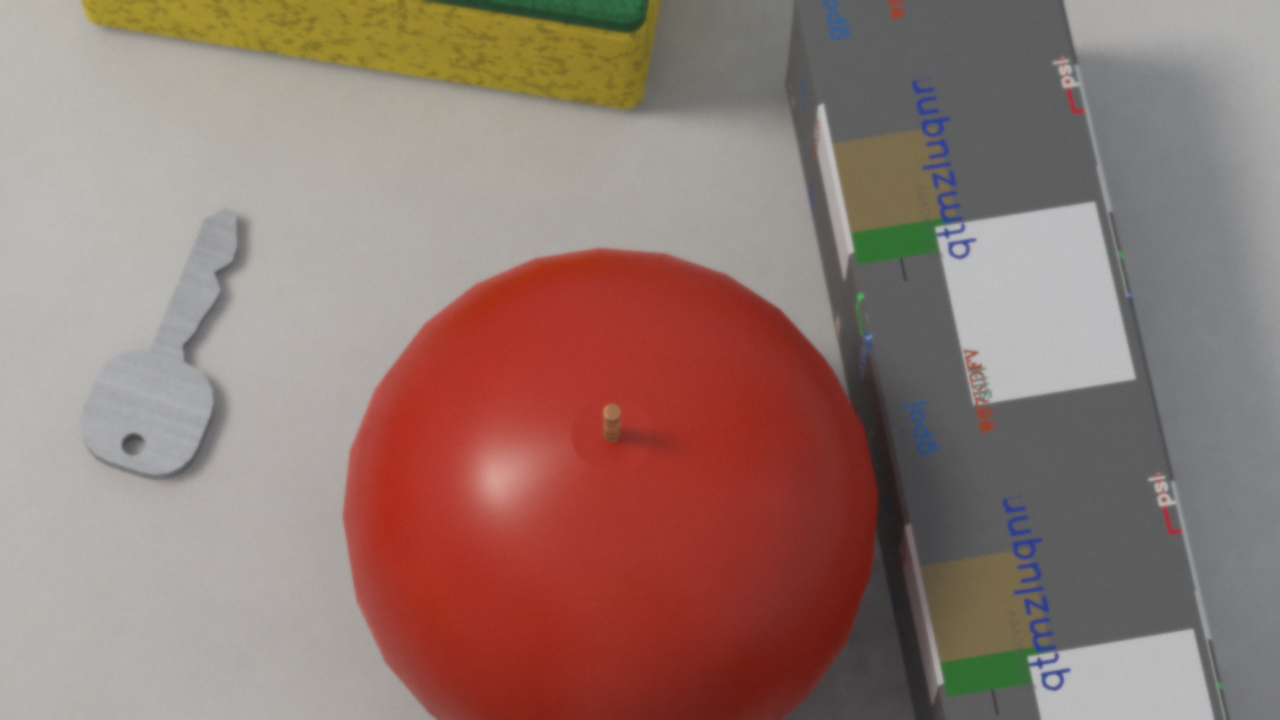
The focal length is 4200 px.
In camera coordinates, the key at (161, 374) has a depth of 704 millimeters.
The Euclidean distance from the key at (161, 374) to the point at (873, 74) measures 129 millimeters.
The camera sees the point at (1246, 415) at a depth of 707 millimeters.
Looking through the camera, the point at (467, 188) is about 720 millimeters away.
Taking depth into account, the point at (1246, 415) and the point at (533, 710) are 147 millimeters apart.
